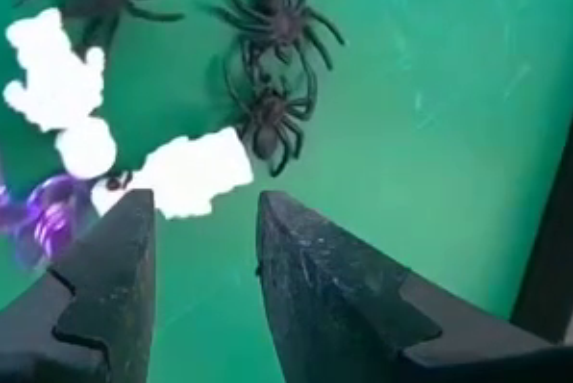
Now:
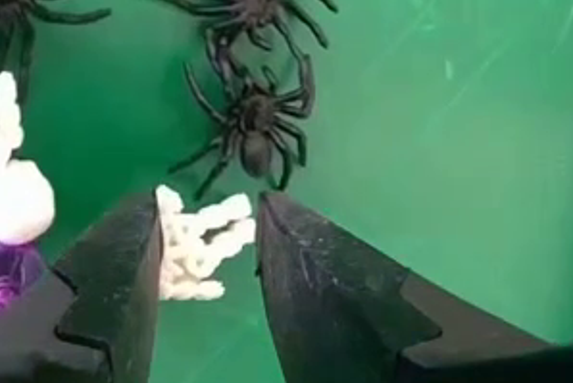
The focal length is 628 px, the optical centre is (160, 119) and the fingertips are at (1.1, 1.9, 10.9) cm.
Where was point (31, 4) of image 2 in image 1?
[126, 1]
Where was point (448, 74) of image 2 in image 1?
[417, 105]
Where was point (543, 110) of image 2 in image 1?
[485, 145]
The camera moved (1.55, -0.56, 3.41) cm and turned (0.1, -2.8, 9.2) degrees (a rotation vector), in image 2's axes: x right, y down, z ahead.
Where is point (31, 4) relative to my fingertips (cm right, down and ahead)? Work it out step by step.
Same point in image 1: (126, 1)
Lens distortion: small
Corrected for the turn = (126, 1) rotated by (-0.1, 2.8, -9.2) degrees = (138, 7)
Disparity in x = 138 - 31 = 107 px
Pixels from centre = 138 - 160 = -22 px
Depth = (focal length · move right - pixels from centre · move ahead) / disparity = (628 · 1.55 - (-22) · 3.41) / 107 = (973.4 - (-75.02)) / 107 = 1048.42 / 107 = 9.8 cm
Right of the camera = (x - centre x) · depth / focal length = (31 - 160) · 9.8 / 628 = -2.0 cm
Down from the camera = (y - centre y) · depth / focal length = (4 - 119) · 9.8 / 628 = -1.8 cm
Offset = (right, down, depth) - fingertips = (-2.0, -1.8, 9.8) - (1.1, 1.9, 10.9) = (-3.1, -3.7, -1.1) cm
Is that point where the fingertips would close? no
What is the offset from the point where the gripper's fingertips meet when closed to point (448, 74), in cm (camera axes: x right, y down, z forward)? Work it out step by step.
Same point in image 1: (417, 105)
Lens distortion: small, but the parallax is too slight for a reliable depth
Depth by eye ≈ 13.2 cm
Right of the camera = (x - centre x) · depth / focal length = (448 - 160) · 13.2 / 628 = 6.1 cm
Down from the camera = (y - centre y) · depth / focal length = (74 - 119) · 13.2 / 628 = -0.9 cm
Offset = (right, down, depth) - fingertips = (6.1, -0.9, 13.2) - (1.1, 1.9, 10.9) = (5.0, -2.8, 2.3) cm
Is that point where the fingertips would close? no
